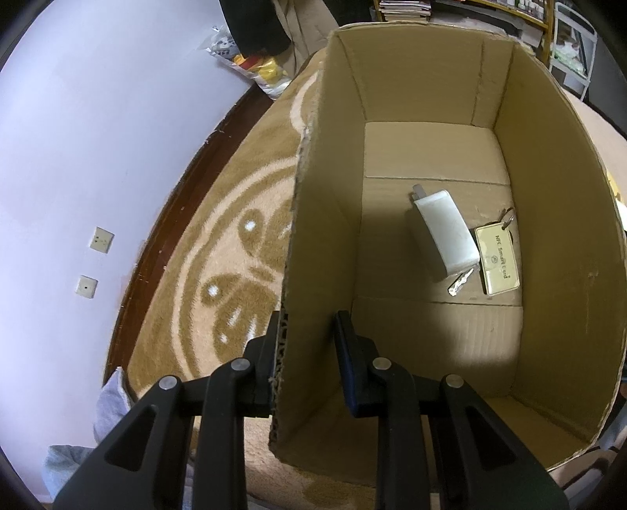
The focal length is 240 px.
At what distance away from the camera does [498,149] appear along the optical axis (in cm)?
14.9

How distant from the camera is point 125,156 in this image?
627mm

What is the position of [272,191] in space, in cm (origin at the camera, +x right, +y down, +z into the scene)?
(-3.9, -6.7, 24.0)

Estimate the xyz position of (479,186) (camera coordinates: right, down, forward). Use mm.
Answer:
(133, -55, 151)

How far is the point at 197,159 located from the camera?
0.895 meters

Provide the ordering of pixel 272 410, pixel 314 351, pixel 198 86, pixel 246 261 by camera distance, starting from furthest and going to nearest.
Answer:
1. pixel 198 86
2. pixel 246 261
3. pixel 314 351
4. pixel 272 410

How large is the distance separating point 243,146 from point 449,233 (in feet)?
0.893

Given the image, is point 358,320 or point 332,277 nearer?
point 332,277

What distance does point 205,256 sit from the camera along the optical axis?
0.807 ft

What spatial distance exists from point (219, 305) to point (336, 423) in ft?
0.530

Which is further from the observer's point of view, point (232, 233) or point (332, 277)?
point (232, 233)

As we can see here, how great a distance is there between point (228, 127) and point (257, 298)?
3.311 ft

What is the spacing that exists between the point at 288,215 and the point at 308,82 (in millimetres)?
240

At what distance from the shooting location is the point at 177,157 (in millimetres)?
827

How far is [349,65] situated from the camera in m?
0.138

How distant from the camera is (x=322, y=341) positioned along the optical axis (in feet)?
0.351

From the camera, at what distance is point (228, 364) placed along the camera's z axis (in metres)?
0.073

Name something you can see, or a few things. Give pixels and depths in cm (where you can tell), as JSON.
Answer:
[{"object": "small silver key", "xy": [461, 284], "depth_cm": 14.1}, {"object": "open cardboard box", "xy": [556, 243]}, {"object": "gold NFC card tag", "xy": [498, 258], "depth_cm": 13.1}, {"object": "white plug adapter", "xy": [443, 232], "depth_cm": 11.8}]
